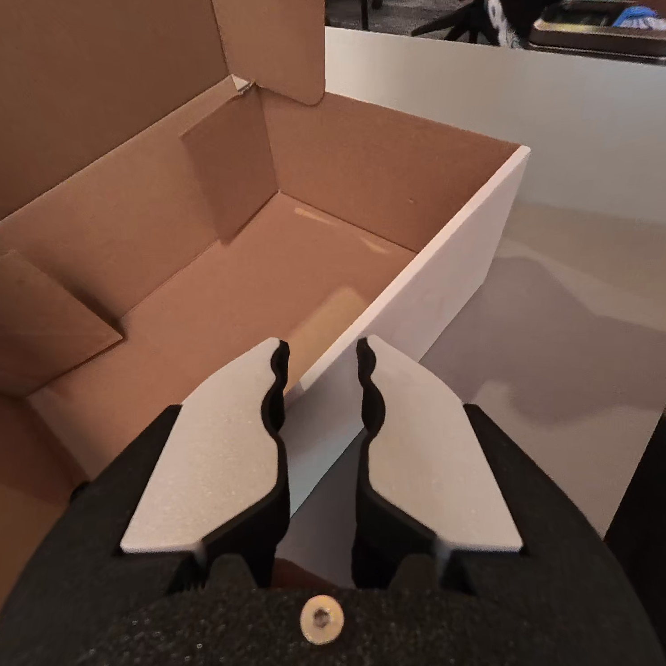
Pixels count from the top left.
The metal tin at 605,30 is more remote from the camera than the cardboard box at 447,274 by 956 mm.
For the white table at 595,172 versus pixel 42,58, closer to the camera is pixel 42,58.
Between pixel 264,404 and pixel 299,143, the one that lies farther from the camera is pixel 299,143.
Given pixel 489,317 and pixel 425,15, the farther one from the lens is pixel 425,15.
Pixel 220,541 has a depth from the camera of 59 mm.
